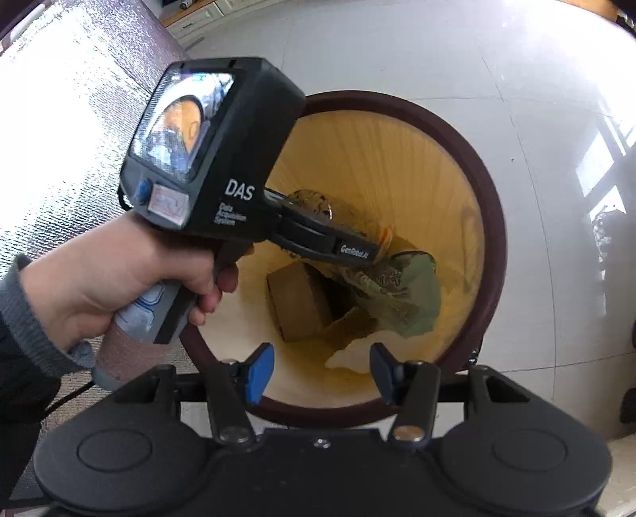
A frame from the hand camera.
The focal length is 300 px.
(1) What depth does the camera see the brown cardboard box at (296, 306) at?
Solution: 13.3 inches
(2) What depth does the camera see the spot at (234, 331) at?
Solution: 10.2 inches
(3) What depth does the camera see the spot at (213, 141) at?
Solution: 3.6 inches
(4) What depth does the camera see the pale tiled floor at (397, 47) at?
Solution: 33.6 inches
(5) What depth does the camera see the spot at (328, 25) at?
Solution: 39.2 inches
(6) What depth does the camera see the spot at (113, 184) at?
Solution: 10.0 inches
